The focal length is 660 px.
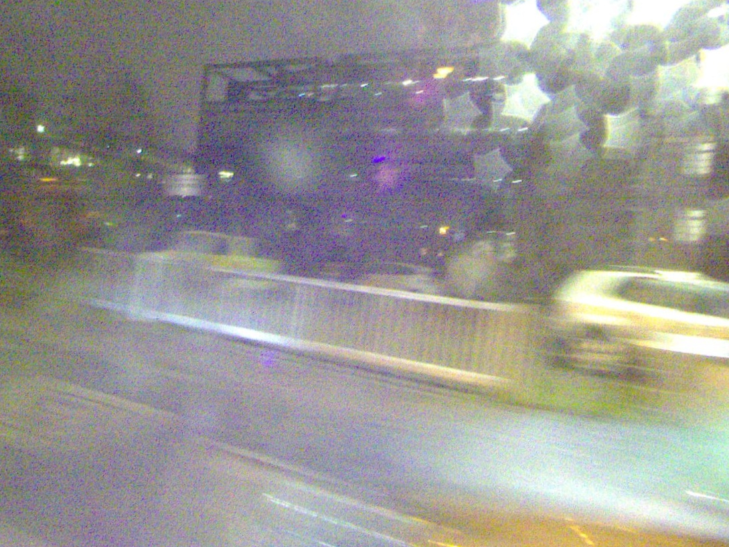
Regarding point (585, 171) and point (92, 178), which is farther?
point (585, 171)

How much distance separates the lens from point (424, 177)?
158 ft

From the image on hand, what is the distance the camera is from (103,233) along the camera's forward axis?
52.7ft

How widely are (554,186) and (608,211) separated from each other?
143 inches

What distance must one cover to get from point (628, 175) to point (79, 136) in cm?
4266

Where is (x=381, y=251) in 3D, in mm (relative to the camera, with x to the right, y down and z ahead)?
(1197, -1584, 49835)

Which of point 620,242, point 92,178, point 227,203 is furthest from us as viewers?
point 227,203

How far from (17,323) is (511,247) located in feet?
144

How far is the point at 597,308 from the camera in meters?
10.7

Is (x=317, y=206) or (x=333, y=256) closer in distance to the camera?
(x=333, y=256)

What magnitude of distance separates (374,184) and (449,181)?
19.5 feet

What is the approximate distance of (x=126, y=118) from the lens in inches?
2060

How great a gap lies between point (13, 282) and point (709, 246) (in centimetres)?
3745

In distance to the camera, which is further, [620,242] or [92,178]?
[620,242]

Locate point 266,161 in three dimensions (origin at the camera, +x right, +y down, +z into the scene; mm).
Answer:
(-8216, -8871, 54195)

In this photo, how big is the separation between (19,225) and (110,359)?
1197 cm

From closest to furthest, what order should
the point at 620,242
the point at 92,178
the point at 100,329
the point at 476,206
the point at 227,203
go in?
the point at 100,329, the point at 92,178, the point at 620,242, the point at 476,206, the point at 227,203

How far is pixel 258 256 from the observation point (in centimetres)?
1441

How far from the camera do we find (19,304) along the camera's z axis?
11403 millimetres

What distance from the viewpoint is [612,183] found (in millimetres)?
42566

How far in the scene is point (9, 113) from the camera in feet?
48.5

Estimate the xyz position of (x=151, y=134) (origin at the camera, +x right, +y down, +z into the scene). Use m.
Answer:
(-17.36, -10.89, 52.40)

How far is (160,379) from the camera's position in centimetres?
709
